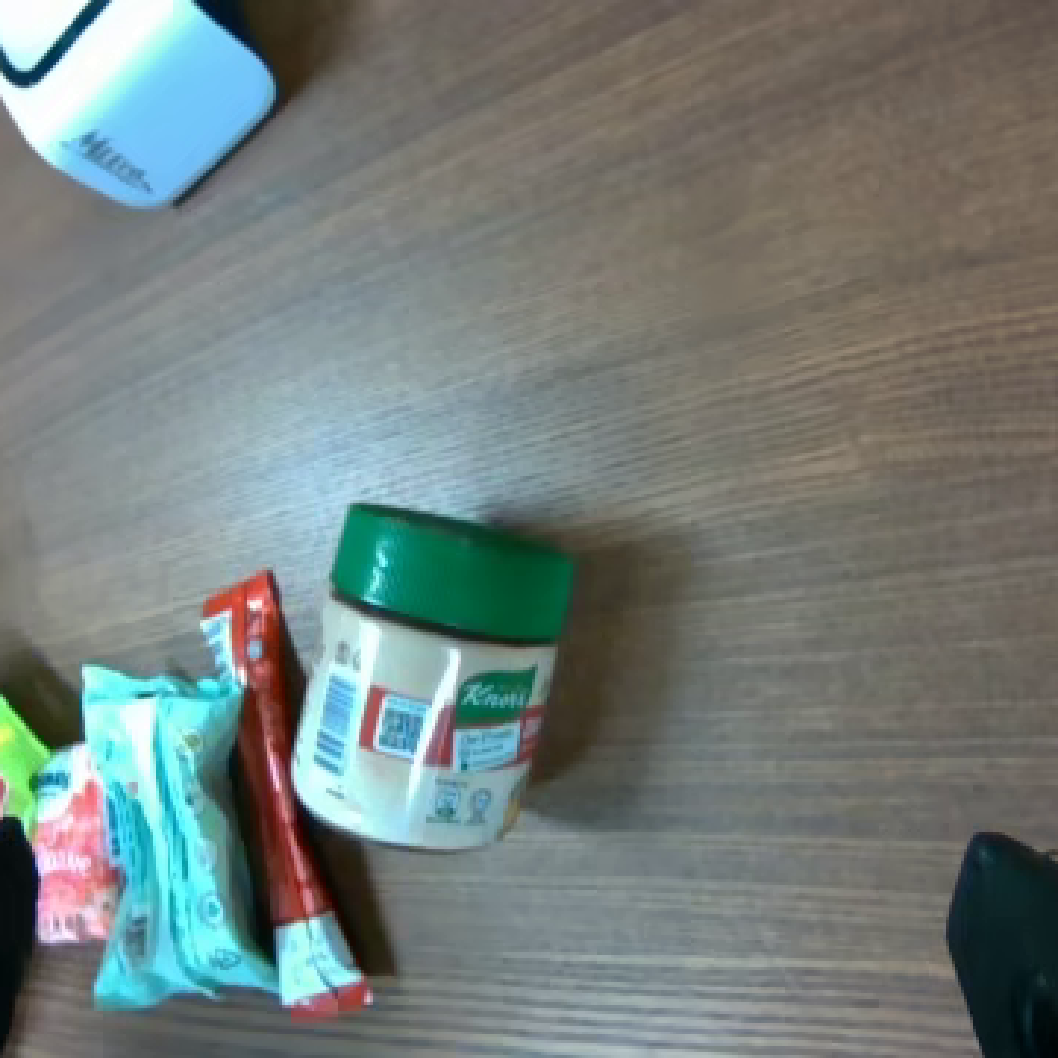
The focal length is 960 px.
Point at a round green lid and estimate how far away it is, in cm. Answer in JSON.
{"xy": [454, 574], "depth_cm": 23.9}
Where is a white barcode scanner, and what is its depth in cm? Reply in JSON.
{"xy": [133, 83], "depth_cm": 34.0}
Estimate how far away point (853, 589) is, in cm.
24.6
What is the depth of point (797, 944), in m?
0.248
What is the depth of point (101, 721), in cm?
35.1
